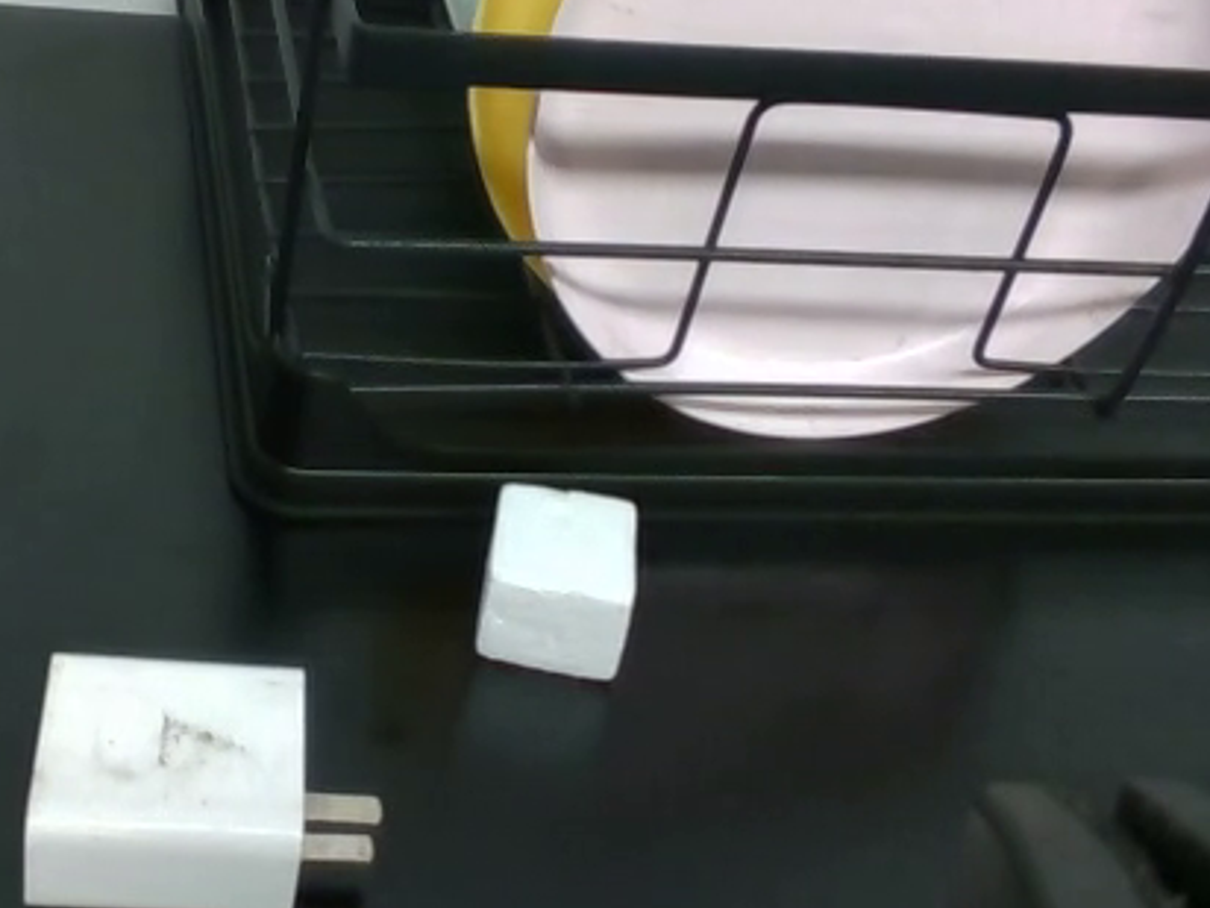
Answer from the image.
(1) Treated as a south-up map, would the white cube seen at <565, 550> lie to the north of the white charger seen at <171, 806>?
Solution: no
(2) A point one quarter of the way from the white cube seen at <565, 550> toward the white charger lies on which side of the white cube seen at <565, 550>, right or left?
Solution: left
(3) Were the photo printed and hung upside down on a wall, which of the white cube seen at <565, 550> or the white charger would be seen nearer the floor?
Solution: the white cube
(4) In the camera image, which way should you move to go from the white cube seen at <565, 550> toward the white charger, left or right?
Solution: left
